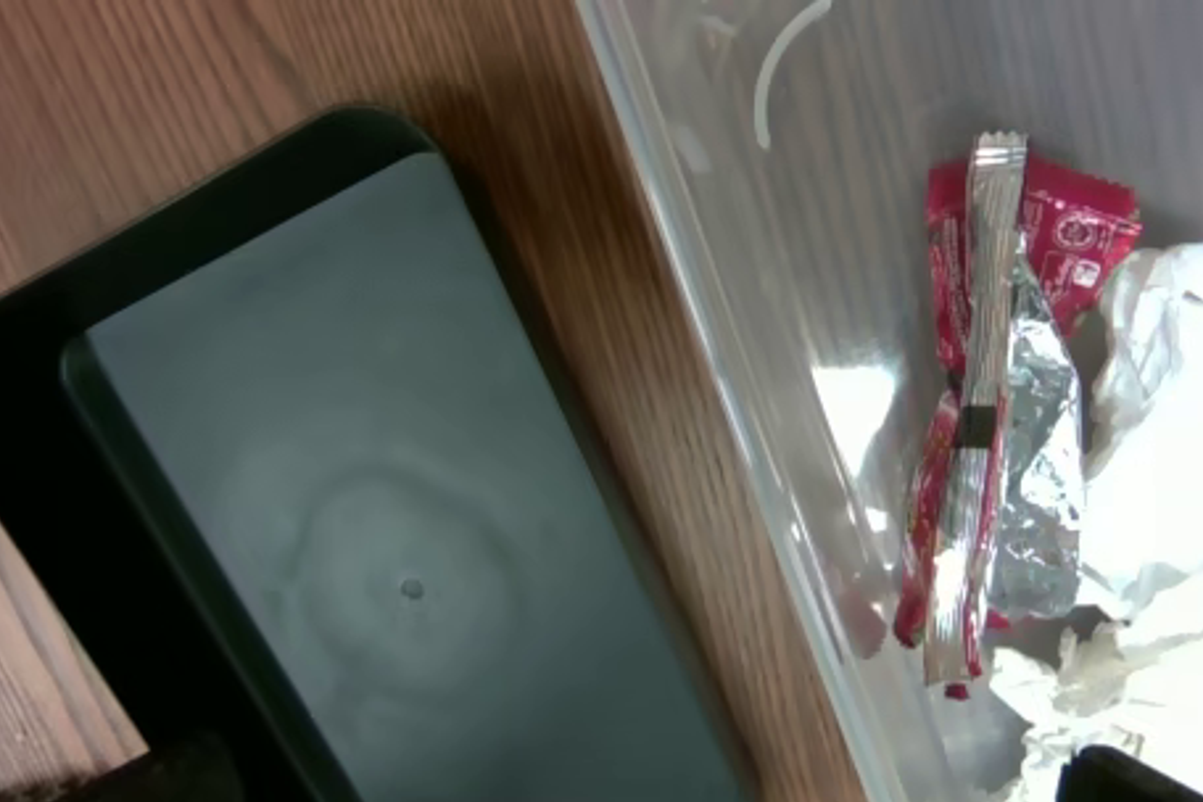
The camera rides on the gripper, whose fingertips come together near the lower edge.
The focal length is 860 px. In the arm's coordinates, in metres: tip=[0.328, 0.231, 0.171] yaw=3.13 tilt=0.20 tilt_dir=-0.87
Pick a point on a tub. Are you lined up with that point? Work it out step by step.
Tub: at (808, 452)
Where the gripper would land: (723, 413)
Gap right in the image ~ 0.027 m
Gap up in the image ~ -0.011 m
Image right, in the arm's axes = (cos(yaw), sin(yaw)) = (cos(3.13), sin(3.13)) = (-1.000, 0.012)
Image up, in the arm's axes = (-sin(yaw), cos(yaw)) = (-0.012, -1.000)
Move = gap right * image right + gap up * image up = 0.027 * (-1.000, 0.012) + (-0.011) * (-0.012, -1.000) = (-0.027, 0.011) m
New position = tip + move = (0.328, 0.231) + (-0.027, 0.011) = (0.301, 0.242) m
Length of the move = sqrt((-0.027)**2 + 0.011**2) = 0.029 m
Lined up (within 0.02 m)? 0.029 >= 0.02, so no
